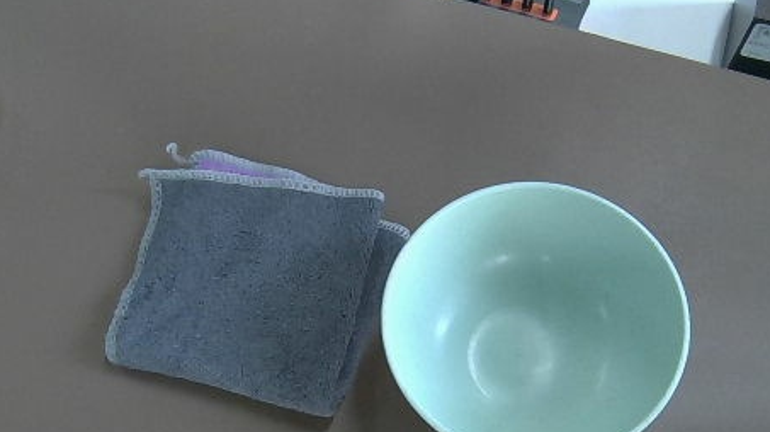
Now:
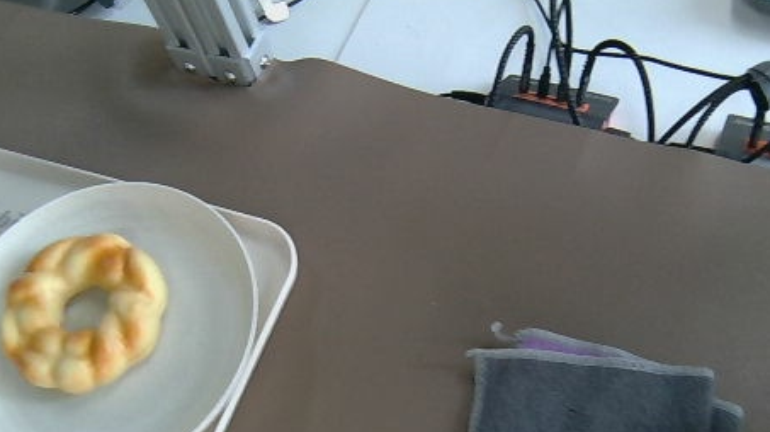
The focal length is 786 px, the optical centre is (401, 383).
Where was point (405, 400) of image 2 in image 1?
[79, 224]
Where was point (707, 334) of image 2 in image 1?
[386, 160]
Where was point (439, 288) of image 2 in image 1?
[126, 113]
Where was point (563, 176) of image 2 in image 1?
[264, 3]
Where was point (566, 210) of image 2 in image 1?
[264, 37]
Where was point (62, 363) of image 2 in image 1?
out of view
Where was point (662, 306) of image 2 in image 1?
[346, 133]
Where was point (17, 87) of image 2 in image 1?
out of view
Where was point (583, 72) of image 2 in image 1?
out of view
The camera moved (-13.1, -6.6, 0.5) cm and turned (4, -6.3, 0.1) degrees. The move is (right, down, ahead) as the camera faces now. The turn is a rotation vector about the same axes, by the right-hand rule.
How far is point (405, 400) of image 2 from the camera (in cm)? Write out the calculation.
Same point in image 1: (79, 224)
Lens distortion: small
With the camera's turn undone = (79, 224) rotated by (-4, 6.3, -0.1) degrees = (179, 286)
Disparity in x = 179 - 405 = -226 px
Pixels from centre = 179 - 401 = -222 px
Depth = (focal length * move right - pixels from centre * move ahead) / disparity = (786 * (-13.1) - (-222) * 0.5) / (-226) = (-10296.6 - (-111)) / (-226) = -10185.6 / (-226) = 45.1 cm
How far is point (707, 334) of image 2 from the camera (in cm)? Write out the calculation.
Same point in image 1: (386, 160)
Lens distortion: small
With the camera's turn undone = (386, 160) rotated by (-4, 6.3, -0.1) degrees = (472, 217)
Disparity in x = 472 - 707 = -235 px
Pixels from centre = 472 - 401 = 71 px
Depth = (focal length * move right - pixels from centre * move ahead) / disparity = (786 * (-13.1) - 71 * 0.5) / (-235) = (-10296.6 - 35.5) / (-235) = -10332.1 / (-235) = 44.0 cm
